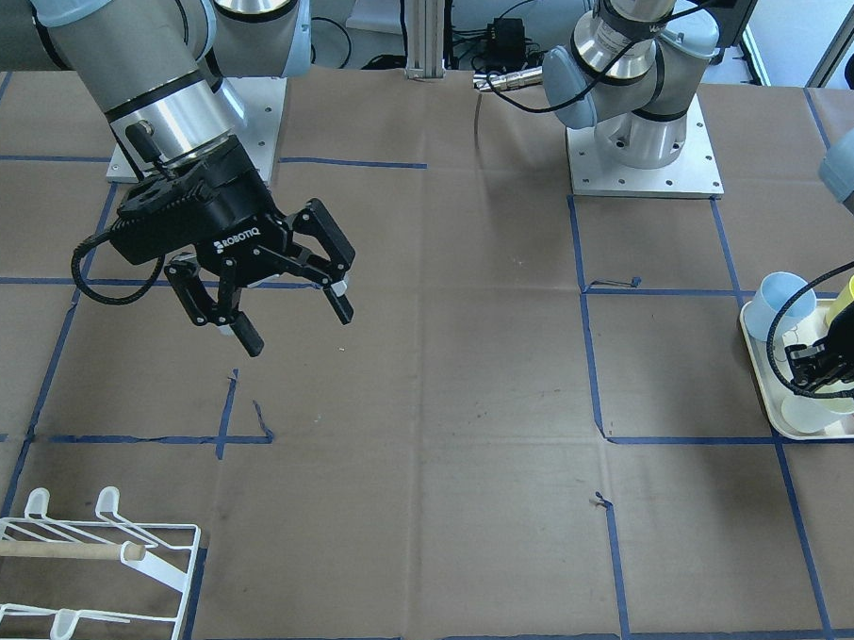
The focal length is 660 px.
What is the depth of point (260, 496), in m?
0.806
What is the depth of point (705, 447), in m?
0.866
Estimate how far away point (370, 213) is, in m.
1.034
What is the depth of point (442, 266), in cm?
99.0
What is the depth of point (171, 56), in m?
0.454
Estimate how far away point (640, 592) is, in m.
0.772
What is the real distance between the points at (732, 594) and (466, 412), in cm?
38.9
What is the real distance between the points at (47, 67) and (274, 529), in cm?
52.9
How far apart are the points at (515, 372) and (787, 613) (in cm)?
43.7
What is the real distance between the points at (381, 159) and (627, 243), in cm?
42.7
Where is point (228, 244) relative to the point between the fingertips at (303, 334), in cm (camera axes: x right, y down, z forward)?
-4.7, -7.1, -4.9
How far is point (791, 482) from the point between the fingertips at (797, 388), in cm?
12.3
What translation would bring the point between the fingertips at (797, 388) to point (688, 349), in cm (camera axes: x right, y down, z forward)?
-10.5, -4.9, 10.6
